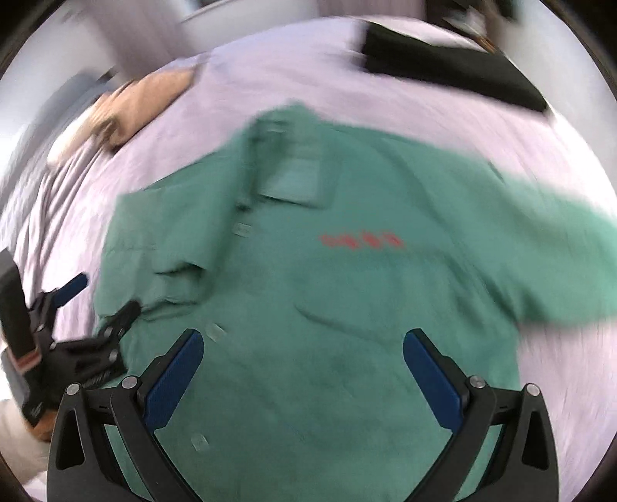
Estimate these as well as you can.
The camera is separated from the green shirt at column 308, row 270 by 189 millimetres.
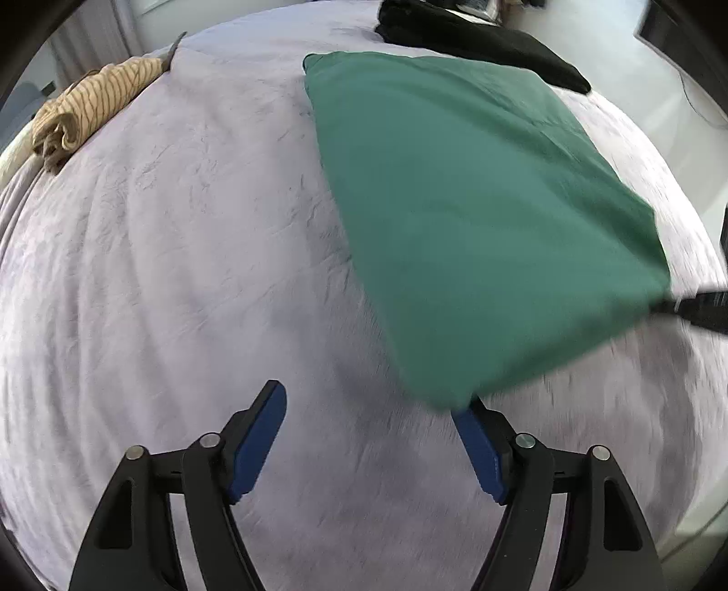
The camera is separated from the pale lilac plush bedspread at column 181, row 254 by 173 millimetres.
